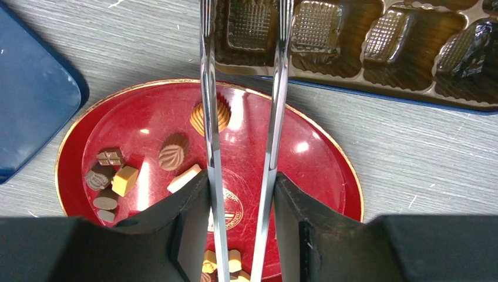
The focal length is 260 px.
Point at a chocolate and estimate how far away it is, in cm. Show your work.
Position in the image: (173, 152)
Edge pixels: (162, 146), (184, 157)
Size in pixels = √((184 − 162)² + (157 − 146)²) = 25 px
Physical size ≈ 2.1 cm
Depth = focal length × physical size / size in pixels = 260 × 2.1 / 25 = 21.8 cm
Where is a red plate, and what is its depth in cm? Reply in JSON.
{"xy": [128, 123], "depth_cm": 22.8}
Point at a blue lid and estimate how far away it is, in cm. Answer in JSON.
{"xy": [44, 87], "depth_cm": 21.7}
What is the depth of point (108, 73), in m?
0.209
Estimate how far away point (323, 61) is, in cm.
16.6
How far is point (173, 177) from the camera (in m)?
0.258
